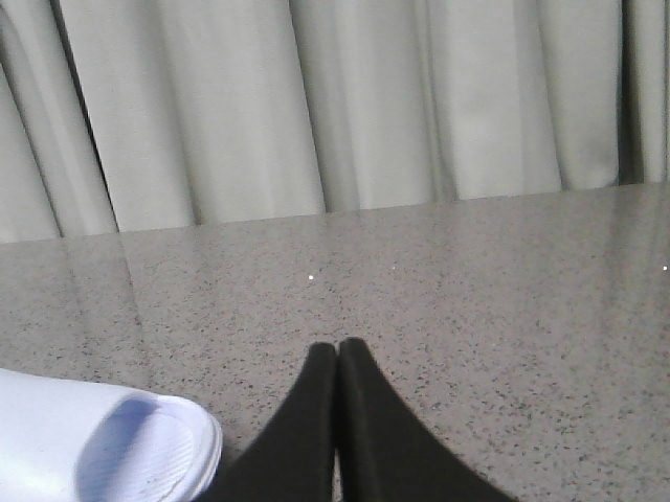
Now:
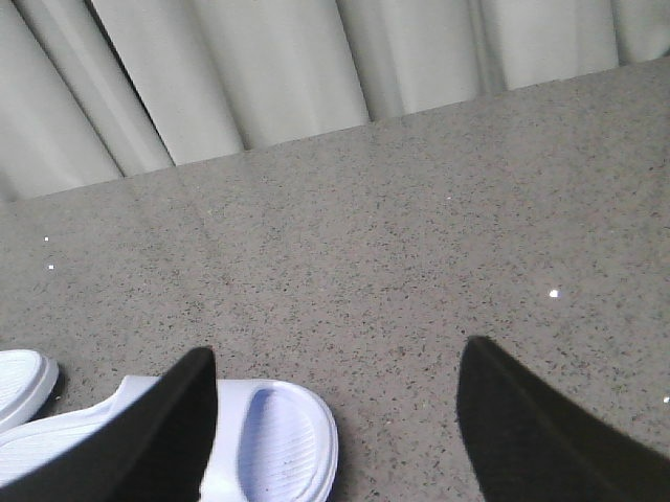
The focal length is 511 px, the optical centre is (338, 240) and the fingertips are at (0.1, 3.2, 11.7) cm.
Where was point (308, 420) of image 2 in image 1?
[190, 433]
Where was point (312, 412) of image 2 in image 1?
[197, 423]
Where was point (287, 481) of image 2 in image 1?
[143, 498]
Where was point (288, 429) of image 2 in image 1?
[163, 447]
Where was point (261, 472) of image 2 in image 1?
[116, 492]
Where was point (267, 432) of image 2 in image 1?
[135, 450]
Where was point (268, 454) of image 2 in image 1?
[132, 474]
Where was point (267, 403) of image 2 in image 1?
[146, 421]
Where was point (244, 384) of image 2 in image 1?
[113, 389]
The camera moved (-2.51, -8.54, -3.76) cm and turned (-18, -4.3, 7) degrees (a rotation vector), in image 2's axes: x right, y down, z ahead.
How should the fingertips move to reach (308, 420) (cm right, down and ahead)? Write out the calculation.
In image 1: (190, 433)
Lens distortion: small
With the camera's turn undone = (190, 433) rotated by (18, 4.3, -7) degrees = (252, 275)
Parallax in y = 275 - 420 = -145 px
Pixels from centre = 275 - 240 = 35 px
Depth = (focal length * move down - pixels from centre * move ahead) / parallax = (511 * (-8.54) - 35 * (-3.76)) / (-145) = (-4363.94 - (-131.6)) / (-145) = -4232.34 / (-145) = 29.2 cm
Right of the camera = (x - centre x) * depth / focal length = (308 - 338) * 29.2 / 511 = -1.7 cm
Down from the camera = (y - centre y) * depth / focal length = (420 - 240) * 29.2 / 511 = 10.3 cm
Offset = (right, down, depth) - fingertips = (-1.7, 10.3, 29.2) - (0.1, 3.2, 11.7) = (-1.8, 7.1, 17.5) cm
Between the fingers? no
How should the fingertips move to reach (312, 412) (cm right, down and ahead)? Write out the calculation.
In image 1: (197, 423)
Lens distortion: small
With the camera's turn undone = (197, 423) rotated by (18, 4.3, -7) degrees = (257, 266)
Parallax in y = 266 - 412 = -146 px
Pixels from centre = 266 - 240 = 26 px
Depth = (focal length * move down - pixels from centre * move ahead) / parallax = (511 * (-8.54) - 26 * (-3.76)) / (-146) = (-4363.94 - (-97.76)) / (-146) = -4266.18 / (-146) = 29.2 cm
Right of the camera = (x - centre x) * depth / focal length = (312 - 338) * 29.2 / 511 = -1.5 cm
Down from the camera = (y - centre y) * depth / focal length = (412 - 240) * 29.2 / 511 = 9.8 cm
Offset = (right, down, depth) - fingertips = (-1.5, 9.8, 29.2) - (0.1, 3.2, 11.7) = (-1.6, 6.6, 17.5) cm
Between the fingers? no
